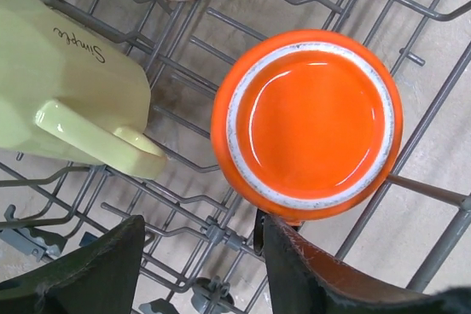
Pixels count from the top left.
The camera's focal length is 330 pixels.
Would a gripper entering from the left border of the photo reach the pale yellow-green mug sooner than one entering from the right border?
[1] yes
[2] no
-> 1
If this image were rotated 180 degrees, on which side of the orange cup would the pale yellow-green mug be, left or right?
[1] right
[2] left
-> 1
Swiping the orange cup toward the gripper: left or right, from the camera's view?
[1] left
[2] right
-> 1
